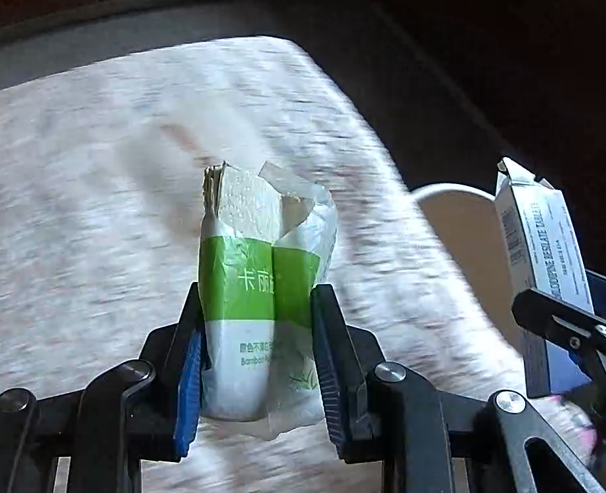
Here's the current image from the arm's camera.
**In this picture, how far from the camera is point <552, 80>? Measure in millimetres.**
930mm

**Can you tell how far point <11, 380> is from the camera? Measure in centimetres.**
17.0cm

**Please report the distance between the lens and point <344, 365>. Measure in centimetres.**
8.1cm

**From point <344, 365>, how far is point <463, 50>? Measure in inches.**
53.6in

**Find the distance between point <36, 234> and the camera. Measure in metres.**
0.208m

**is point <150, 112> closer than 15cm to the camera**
No

